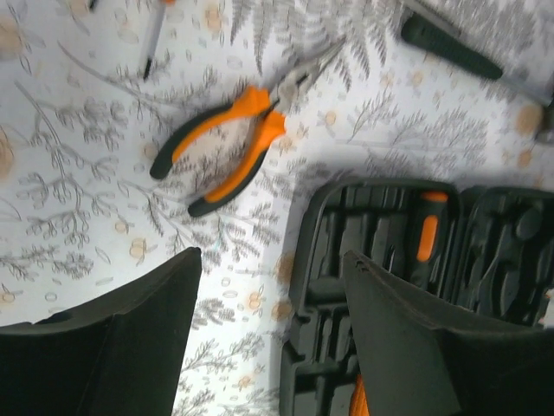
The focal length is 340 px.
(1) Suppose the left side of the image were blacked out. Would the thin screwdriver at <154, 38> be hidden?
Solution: Yes.
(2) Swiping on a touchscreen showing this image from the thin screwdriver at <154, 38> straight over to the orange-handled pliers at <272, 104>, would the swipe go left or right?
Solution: Right.
